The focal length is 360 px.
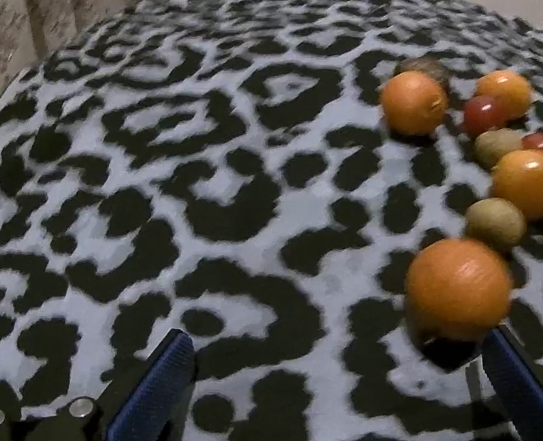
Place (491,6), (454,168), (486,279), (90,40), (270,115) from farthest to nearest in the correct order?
1. (491,6)
2. (90,40)
3. (270,115)
4. (454,168)
5. (486,279)

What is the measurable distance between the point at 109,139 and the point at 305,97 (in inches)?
5.08

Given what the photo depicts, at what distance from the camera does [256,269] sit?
146 mm

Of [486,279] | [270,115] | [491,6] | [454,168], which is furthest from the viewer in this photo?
[491,6]

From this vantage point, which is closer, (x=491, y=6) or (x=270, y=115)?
(x=270, y=115)

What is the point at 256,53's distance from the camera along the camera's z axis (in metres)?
0.262

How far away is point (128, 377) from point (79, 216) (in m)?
0.114

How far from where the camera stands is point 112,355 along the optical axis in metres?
0.123

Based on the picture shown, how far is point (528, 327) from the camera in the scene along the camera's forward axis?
118 mm

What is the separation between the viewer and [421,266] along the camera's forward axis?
0.112 metres

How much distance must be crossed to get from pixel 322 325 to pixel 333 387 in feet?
0.080

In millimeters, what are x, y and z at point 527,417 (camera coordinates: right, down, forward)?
(62, 51, 63)

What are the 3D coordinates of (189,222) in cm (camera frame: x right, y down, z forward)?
(-3.8, 0.1, 16.3)

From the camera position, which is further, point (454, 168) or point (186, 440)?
point (454, 168)

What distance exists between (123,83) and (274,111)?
0.391 ft

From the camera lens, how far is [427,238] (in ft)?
0.499

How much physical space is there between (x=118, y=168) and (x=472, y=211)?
0.186 m

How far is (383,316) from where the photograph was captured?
0.130 metres

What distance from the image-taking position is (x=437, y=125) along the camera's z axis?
0.611 feet

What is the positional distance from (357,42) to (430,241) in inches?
7.75

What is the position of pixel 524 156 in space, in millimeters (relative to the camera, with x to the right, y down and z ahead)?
(123, -33, 142)

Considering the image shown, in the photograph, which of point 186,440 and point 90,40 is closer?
point 186,440

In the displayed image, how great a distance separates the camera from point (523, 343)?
114 mm
